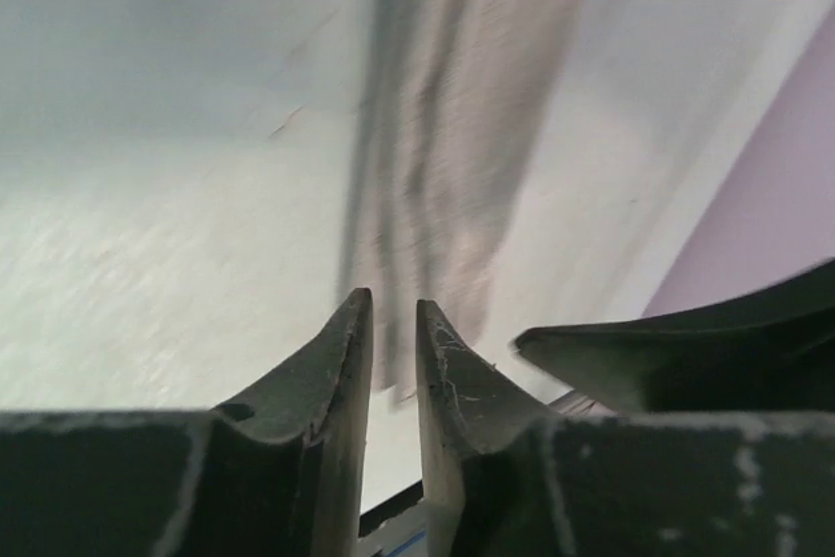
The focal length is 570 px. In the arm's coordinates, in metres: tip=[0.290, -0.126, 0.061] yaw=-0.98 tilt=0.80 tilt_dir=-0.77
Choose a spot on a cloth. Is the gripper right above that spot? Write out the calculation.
Cloth: pixel (444, 220)
Spot straight below the gripper: (266, 215)
Gap right in the picture: about 0.064 m
Gap up in the picture: about -0.030 m
Picture right, in the arm's axes = (cos(yaw), sin(yaw)) = (cos(-0.98), sin(-0.98)) = (0.557, -0.830)
Picture up, in the arm's axes = (-sin(yaw), cos(yaw)) = (0.830, 0.557)
Move = gap right * picture right + gap up * picture up = 0.064 * (0.557, -0.830) + (-0.030) * (0.830, 0.557) = (0.011, -0.070) m
Goal = tip + move = (0.290, -0.126) + (0.011, -0.070) = (0.301, -0.196) m
Length of the move = sqrt(0.011^2 + (-0.070)^2) = 0.071 m
Lined up (within 0.02 m)? 0.071 >= 0.02, so no
